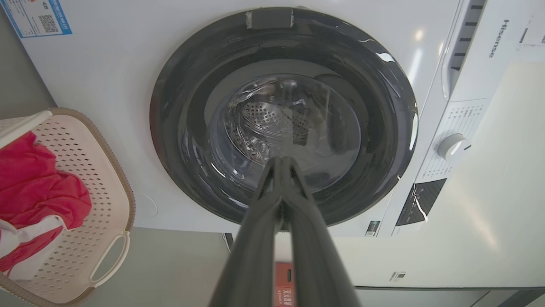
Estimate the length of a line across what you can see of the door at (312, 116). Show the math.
True span ~ 49.8 cm
Endpoints: (149, 112), (413, 119)
Span in pixels = sqrt((413 - 149)**2 + (119 - 112)**2) = 264 px
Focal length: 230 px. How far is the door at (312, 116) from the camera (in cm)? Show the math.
Depth = focal length * true span / span in pixels = 230 * 49.8 / 264 = 43.4 cm
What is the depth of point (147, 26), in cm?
39.3
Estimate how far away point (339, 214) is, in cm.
55.8
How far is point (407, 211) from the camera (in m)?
0.621
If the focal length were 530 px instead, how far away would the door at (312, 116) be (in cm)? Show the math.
Depth = focal length * true span / span in pixels = 530 * 49.8 / 264 = 100.0 cm
